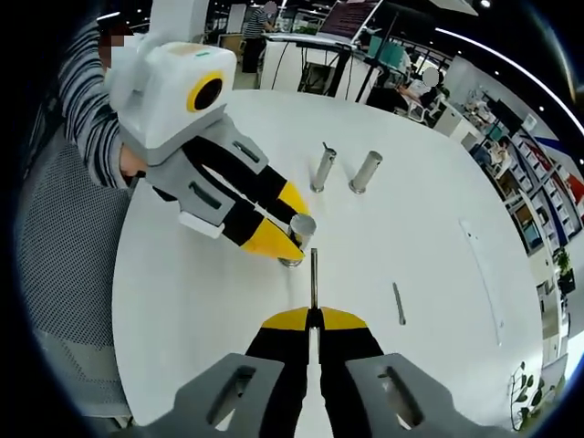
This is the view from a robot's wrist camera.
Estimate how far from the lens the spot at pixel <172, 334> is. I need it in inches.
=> 4.9 inches
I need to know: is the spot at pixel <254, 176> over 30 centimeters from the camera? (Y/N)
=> N
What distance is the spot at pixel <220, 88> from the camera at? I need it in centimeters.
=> 8.8 centimeters
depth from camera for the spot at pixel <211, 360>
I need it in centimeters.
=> 12.3 centimeters
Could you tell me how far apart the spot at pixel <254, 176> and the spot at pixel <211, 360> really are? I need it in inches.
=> 6.5 inches
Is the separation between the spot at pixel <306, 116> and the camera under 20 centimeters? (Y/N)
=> N
